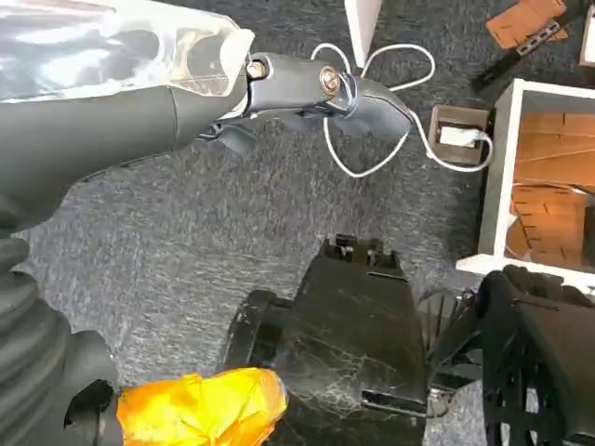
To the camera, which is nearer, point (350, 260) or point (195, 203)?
point (350, 260)

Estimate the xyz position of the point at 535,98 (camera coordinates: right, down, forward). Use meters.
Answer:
(0.400, -0.208, 0.658)

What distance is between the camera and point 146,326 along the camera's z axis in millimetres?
786

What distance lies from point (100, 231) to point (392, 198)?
585 mm

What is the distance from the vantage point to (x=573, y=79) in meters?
0.73

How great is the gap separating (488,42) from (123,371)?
956 mm

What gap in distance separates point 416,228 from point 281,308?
1.679ft

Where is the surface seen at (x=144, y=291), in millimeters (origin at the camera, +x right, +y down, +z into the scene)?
(-303, 136, 793)

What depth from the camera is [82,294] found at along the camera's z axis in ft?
2.63

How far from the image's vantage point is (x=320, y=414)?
0.725 feet

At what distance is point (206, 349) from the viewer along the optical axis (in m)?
0.77

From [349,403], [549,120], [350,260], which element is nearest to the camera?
[349,403]

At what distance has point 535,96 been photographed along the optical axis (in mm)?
651

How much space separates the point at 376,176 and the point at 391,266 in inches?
16.19

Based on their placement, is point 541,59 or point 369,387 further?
point 541,59

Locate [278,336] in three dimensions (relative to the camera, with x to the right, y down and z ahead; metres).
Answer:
(-0.013, 0.077, 0.268)

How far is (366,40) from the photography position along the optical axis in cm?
70.1

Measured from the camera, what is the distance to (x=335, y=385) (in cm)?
23.5

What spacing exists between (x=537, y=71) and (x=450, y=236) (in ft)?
1.16

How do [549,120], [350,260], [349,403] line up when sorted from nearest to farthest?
[349,403], [350,260], [549,120]

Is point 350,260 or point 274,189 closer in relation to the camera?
point 350,260

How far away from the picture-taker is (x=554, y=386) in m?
0.24

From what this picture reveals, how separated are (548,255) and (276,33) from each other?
0.66 metres
